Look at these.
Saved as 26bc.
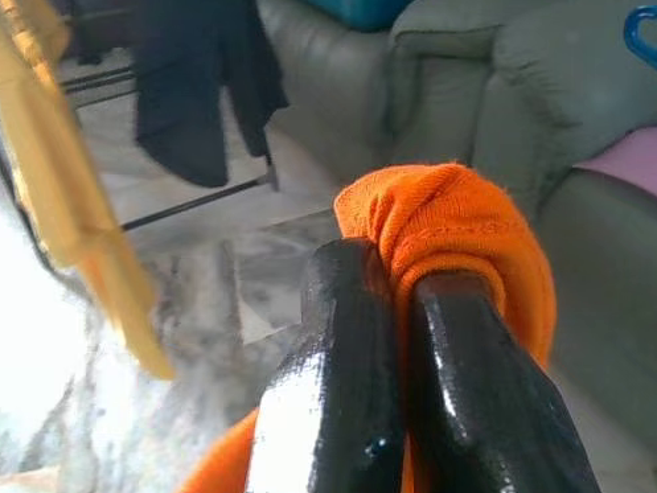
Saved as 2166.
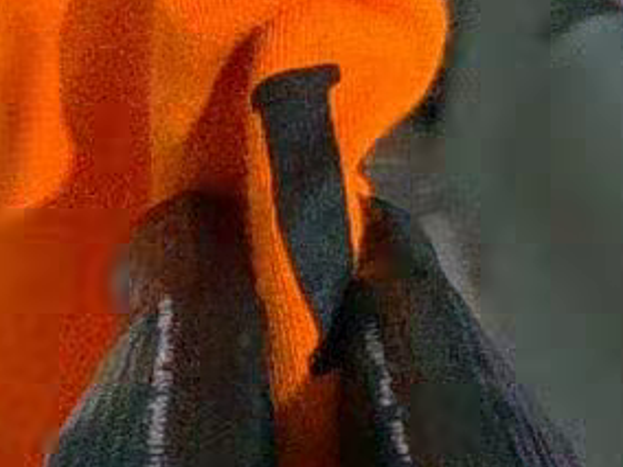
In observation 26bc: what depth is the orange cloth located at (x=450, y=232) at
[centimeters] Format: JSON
{"value_cm": 8.2}
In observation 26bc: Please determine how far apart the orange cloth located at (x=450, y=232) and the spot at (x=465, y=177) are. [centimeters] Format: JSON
{"value_cm": 1.2}
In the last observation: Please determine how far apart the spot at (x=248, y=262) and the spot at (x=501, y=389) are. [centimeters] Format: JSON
{"value_cm": 2.2}
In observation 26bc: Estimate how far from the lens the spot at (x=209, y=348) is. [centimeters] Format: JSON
{"value_cm": 103.0}
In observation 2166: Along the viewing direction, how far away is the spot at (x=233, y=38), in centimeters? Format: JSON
{"value_cm": 7.9}
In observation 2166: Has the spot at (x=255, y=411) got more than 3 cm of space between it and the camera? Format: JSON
{"value": true}
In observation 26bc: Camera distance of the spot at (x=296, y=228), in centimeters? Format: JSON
{"value_cm": 127.2}
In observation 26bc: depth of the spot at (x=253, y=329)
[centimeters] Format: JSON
{"value_cm": 106.1}
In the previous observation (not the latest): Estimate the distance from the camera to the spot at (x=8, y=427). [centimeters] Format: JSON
{"value_cm": 92.7}
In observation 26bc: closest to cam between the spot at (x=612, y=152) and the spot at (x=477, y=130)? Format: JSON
{"value": "spot at (x=612, y=152)"}
